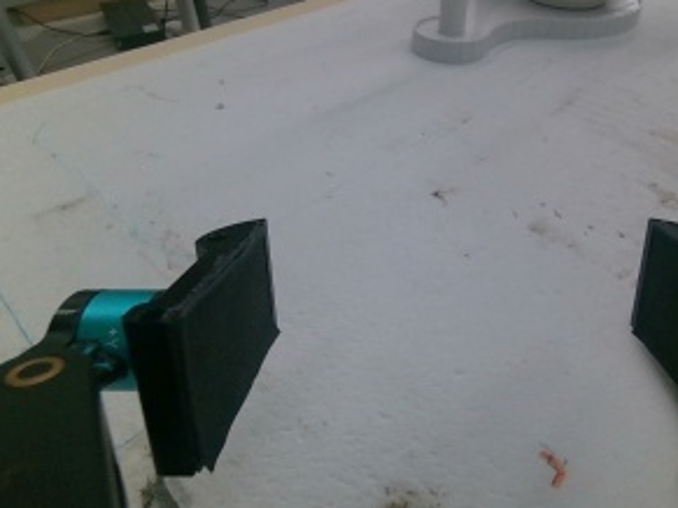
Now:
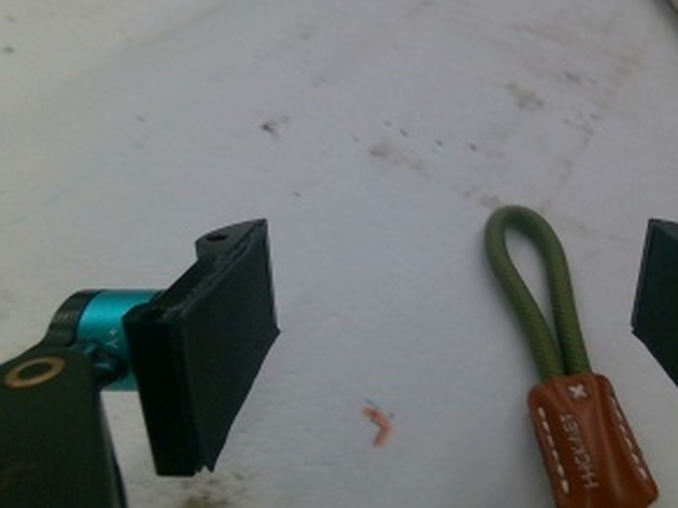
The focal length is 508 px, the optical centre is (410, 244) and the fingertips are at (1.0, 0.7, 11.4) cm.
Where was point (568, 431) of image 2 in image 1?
out of view
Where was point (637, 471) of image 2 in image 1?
out of view
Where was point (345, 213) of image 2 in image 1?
[511, 277]
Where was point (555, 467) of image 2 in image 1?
out of view
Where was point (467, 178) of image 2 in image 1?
[618, 261]
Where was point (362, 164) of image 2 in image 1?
[522, 237]
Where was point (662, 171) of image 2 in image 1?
out of view
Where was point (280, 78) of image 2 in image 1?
[445, 154]
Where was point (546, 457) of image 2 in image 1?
out of view
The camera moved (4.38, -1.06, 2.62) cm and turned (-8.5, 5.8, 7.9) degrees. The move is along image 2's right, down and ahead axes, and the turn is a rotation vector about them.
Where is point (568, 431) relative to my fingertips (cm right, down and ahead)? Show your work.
Match in image 1: out of view, so can't triangulate
Depth by eye: about 12.7 cm
Right of the camera = (x - centre x) * depth / focal length = (568 - 410) * 12.7 / 508 = 3.9 cm
Down from the camera = (y - centre y) * depth / focal length = (431 - 244) * 12.7 / 508 = 4.7 cm
Offset = (right, down, depth) - fingertips = (3.9, 4.7, 12.7) - (1.0, 0.7, 11.4) = (2.9, 4.0, 1.3) cm
Between the fingers? no
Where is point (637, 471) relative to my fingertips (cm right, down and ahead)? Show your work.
Match in image 1: out of view, so can't triangulate
Depth by eye: about 12.0 cm
Right of the camera = (x - centre x) * depth / focal length = (637 - 410) * 12.0 / 508 = 5.4 cm
Down from the camera = (y - centre y) * depth / focal length = (471 - 244) * 12.0 / 508 = 5.4 cm
Offset = (right, down, depth) - fingertips = (5.4, 5.4, 12.0) - (1.0, 0.7, 11.4) = (4.4, 4.7, 0.6) cm
Between the fingers? no
